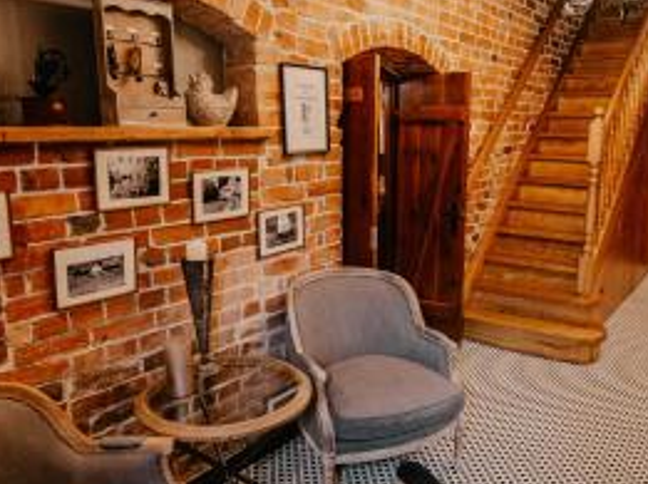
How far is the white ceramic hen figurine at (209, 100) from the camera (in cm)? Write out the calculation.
Opposite edges: (202, 70), (202, 126)
Real span ≈ 24.0 cm
Span in the image = 126 - 70 = 56 px
Focal length ≈ 580 px
Depth = focal length · real span / span in the image = 580 · 24.0 / 56 = 248.6 cm
